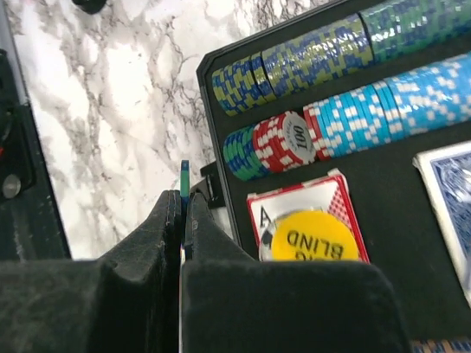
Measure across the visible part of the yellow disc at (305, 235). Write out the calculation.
Real span ≈ 4.5 cm
Opposite edges: (274, 235), (352, 235)
Apparent span = 352 - 274 = 78 px
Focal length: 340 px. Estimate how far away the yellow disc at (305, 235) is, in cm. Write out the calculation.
Depth = focal length × real span / apparent span = 340 × 4.5 / 78 = 19.6 cm
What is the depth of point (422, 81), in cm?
19.5
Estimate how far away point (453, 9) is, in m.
0.196
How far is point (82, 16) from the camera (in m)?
0.419
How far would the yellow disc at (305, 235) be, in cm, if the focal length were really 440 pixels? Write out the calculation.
Depth = focal length × real span / apparent span = 440 × 4.5 / 78 = 25.4 cm
